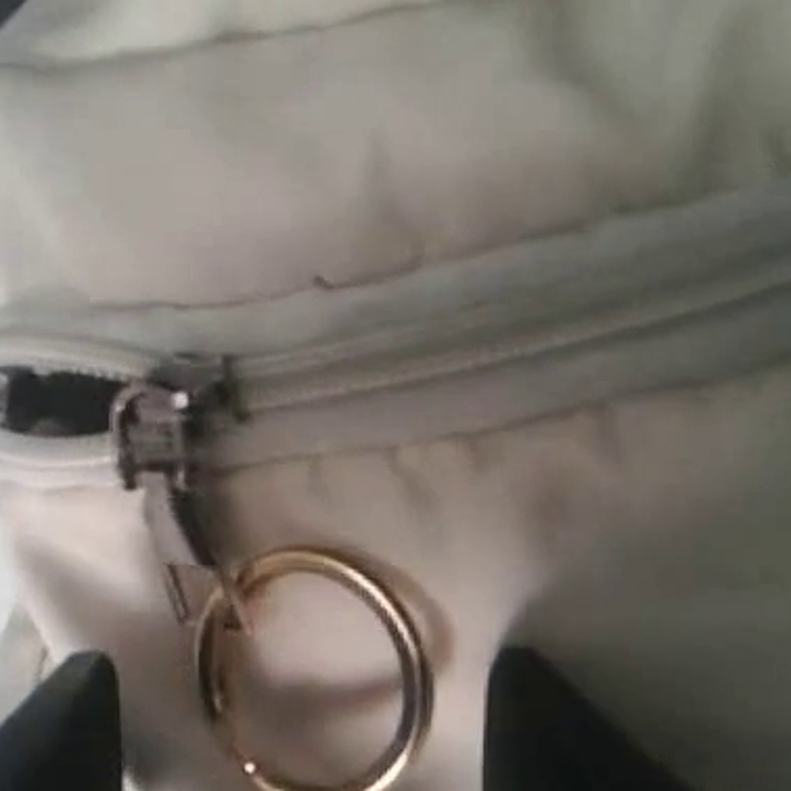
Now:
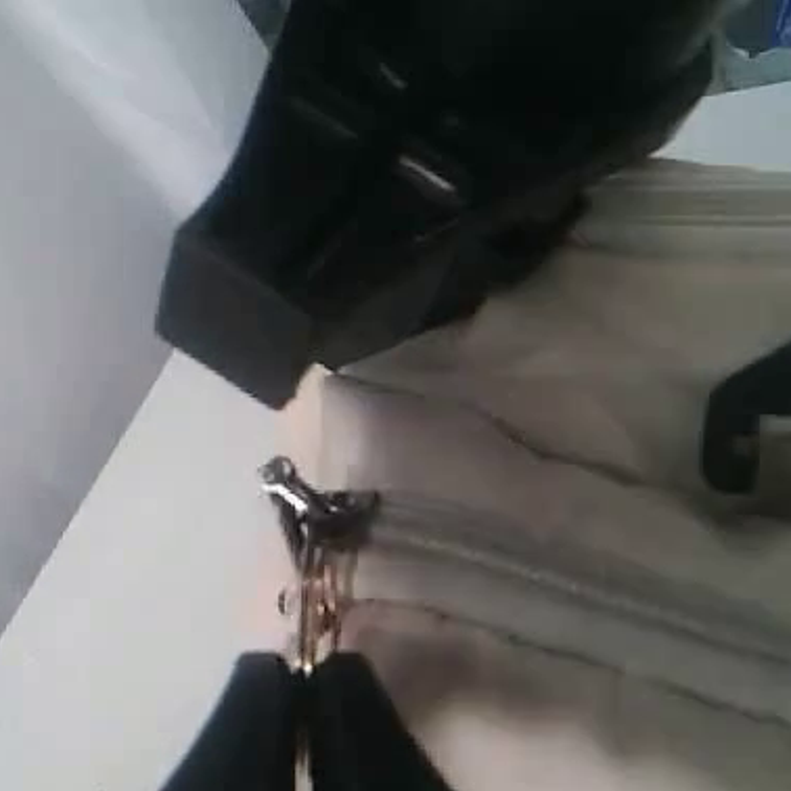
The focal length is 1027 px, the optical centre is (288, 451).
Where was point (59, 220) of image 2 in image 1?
out of view
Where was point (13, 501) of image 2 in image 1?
out of view
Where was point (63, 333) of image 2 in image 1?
out of view
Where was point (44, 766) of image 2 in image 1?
out of view
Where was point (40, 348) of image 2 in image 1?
out of view
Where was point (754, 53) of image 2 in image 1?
out of view
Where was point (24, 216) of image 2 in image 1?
out of view
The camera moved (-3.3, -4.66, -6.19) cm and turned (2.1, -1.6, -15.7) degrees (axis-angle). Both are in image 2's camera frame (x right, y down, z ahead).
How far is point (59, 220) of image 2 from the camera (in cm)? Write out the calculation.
In image 1: out of view, so can't triangulate
Depth by eye ≈ 71.0 cm
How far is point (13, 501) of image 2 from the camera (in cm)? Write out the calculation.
In image 1: out of view, so can't triangulate
Depth by eye ≈ 68.6 cm
